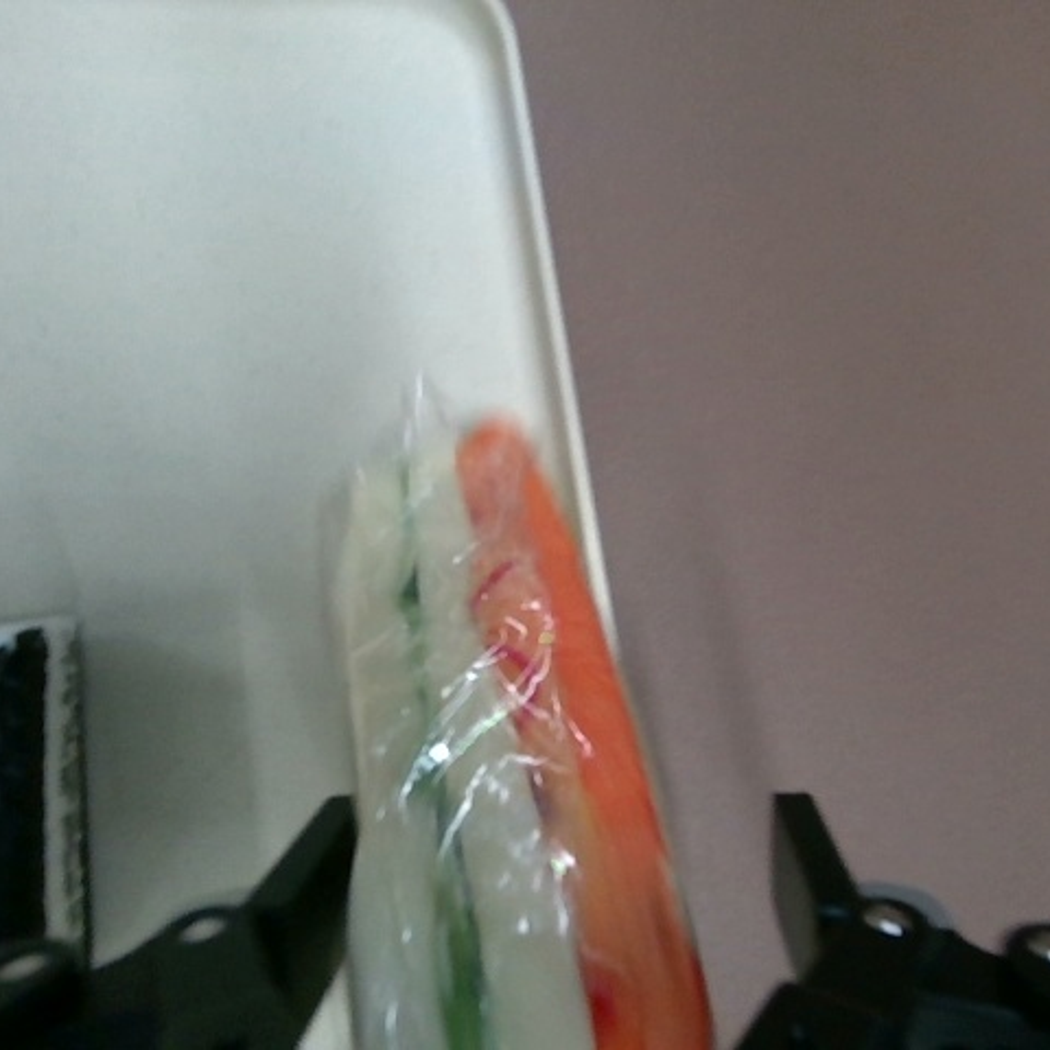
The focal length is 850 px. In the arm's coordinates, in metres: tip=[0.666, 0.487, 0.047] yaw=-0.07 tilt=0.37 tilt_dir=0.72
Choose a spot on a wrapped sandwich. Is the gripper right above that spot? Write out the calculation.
Wrapped sandwich: at (515, 766)
Going straight down, the gripper lands at: (577, 815)
Error right in the picture: about -0.013 m
Error up in the picture: about 0.010 m
Picture right, in the arm's axes = (cos(yaw), sin(yaw)) = (cos(-0.07), sin(-0.07)) = (0.998, -0.070)
Picture up, in the arm's axes = (-sin(yaw), cos(yaw)) = (0.070, 0.998)
Move = error right * picture right + error up * picture up = -0.013 * (0.998, -0.070) + 0.010 * (0.070, 0.998) = (-0.012, 0.011) m
Goal = tip + move = (0.666, 0.487) + (-0.012, 0.011) = (0.654, 0.498) m
Length of the move = sqrt((-0.012)^2 + 0.011^2) = 0.016 m
Lined up (within 0.02 m)? 0.016 < 0.02, so yes
